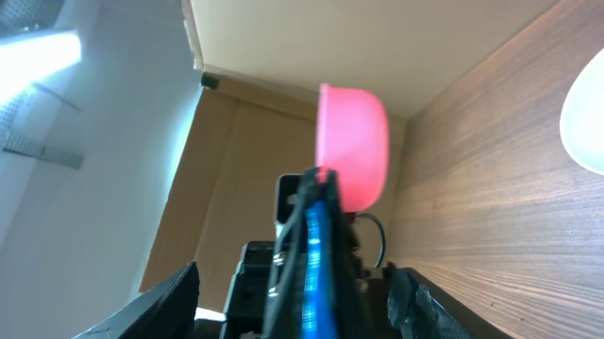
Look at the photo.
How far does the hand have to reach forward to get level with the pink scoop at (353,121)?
about 73 millimeters
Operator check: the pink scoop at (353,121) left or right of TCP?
right
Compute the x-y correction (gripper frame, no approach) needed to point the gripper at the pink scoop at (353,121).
26 millimeters to the right, 31 millimeters up
